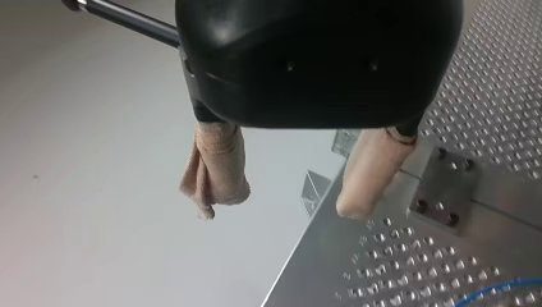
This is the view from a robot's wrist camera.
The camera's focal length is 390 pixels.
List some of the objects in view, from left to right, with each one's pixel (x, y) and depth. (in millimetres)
metal bracket: [315, 186]; 410 mm
metal bracket: [344, 141]; 486 mm
metal bracket: [449, 182]; 400 mm

